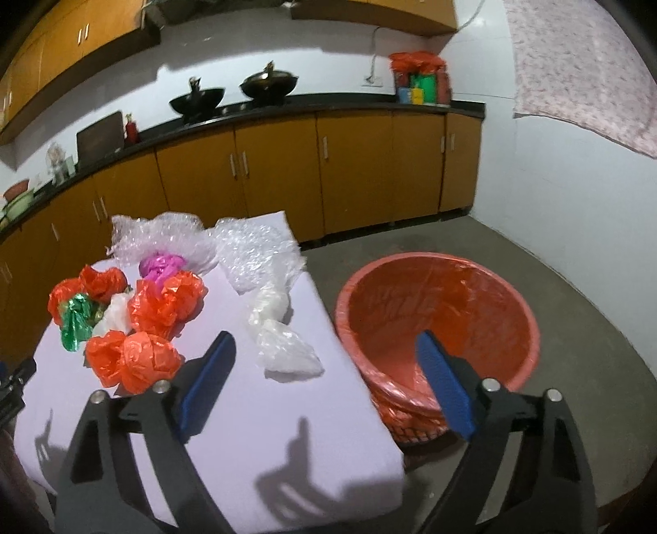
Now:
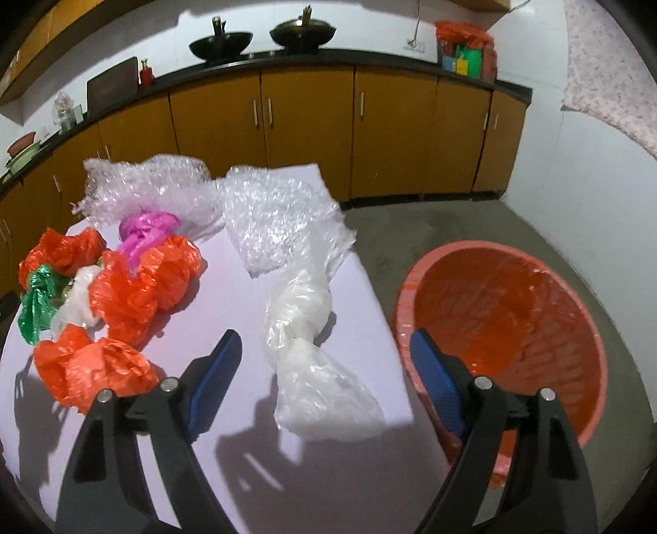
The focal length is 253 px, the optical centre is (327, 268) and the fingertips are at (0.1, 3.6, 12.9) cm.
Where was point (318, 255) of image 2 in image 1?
[279, 273]
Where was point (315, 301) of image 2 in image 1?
[277, 298]
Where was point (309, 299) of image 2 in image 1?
[273, 297]
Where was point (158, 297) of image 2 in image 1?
[177, 309]
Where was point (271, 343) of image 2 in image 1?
[251, 322]
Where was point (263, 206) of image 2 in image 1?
[243, 246]
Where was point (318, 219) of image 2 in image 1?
[280, 251]
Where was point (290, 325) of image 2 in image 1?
[262, 311]
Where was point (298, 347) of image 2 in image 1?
[267, 322]
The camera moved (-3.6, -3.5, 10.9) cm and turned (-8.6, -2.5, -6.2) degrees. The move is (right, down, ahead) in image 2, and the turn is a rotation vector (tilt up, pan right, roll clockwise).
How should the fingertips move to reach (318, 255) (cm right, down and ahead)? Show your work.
Same point in image 1: (279, 273)
Lens distortion: small
Corrected for the turn = (279, 273) rotated by (8.6, 2.5, 6.2) degrees = (292, 230)
Shift in x = 292 - 318 = -26 px
Pixels from centre = 292 - 327 = -35 px
Depth = (focal length × move right - pixels from centre × move ahead) / shift = (253 × (-3.6) - (-35) × 10.9) / (-26) = (-910.8 - (-381.5)) / (-26) = -529.3 / (-26) = 20.4 cm
Right of the camera = (x - centre x) × depth / focal length = (318 - 327) × 20.4 / 253 = -0.7 cm
Down from the camera = (y - centre y) × depth / focal length = (255 - 268) × 20.4 / 253 = -1.0 cm
From the fingertips = (right, down, depth) - fingertips = (-0.7, -1.0, 20.4) - (0.1, 3.6, 12.9) = (-0.8, -4.6, 7.5) cm
If I closed now, would that point be between the fingertips? no
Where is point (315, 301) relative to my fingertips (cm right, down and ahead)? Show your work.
Same point in image 1: (277, 298)
Lens distortion: small
Corrected for the turn = (277, 298) rotated by (8.6, 2.5, 6.2) degrees = (288, 255)
Shift in y = 255 - 301 = -46 px
Pixels from centre = 255 - 268 = -13 px
Depth = (focal length × move down - pixels from centre × move ahead) / shift = (253 × (-3.5) - (-13) × 10.9) / (-46) = (-885.5 - (-141.7)) / (-46) = -743.8 / (-46) = 16.2 cm
Right of the camera = (x - centre x) × depth / focal length = (315 - 327) × 16.2 / 253 = -0.8 cm
Down from the camera = (y - centre y) × depth / focal length = (301 - 268) × 16.2 / 253 = 2.1 cm
From the fingertips = (right, down, depth) - fingertips = (-0.8, 2.1, 16.2) - (0.1, 3.6, 12.9) = (-0.9, -1.5, 3.3) cm
If I closed now, would that point be between the fingertips? no
